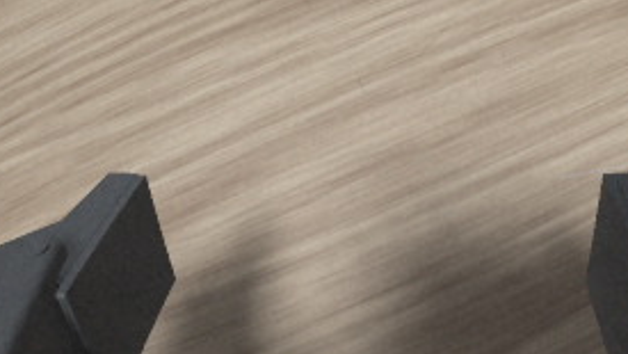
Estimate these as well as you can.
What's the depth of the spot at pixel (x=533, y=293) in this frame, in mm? I'd estimate 149 millimeters.
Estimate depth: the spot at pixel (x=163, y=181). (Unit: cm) I'd estimate 18 centimeters.
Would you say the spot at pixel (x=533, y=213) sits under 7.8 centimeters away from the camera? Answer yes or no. No
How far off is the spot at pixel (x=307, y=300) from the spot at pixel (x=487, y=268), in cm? That's roughly 5 centimeters.
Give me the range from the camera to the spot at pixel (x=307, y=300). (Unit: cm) Estimated at 16 centimeters.
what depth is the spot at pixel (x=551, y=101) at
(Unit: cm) The camera is 16 centimeters from the spot at pixel (x=551, y=101).
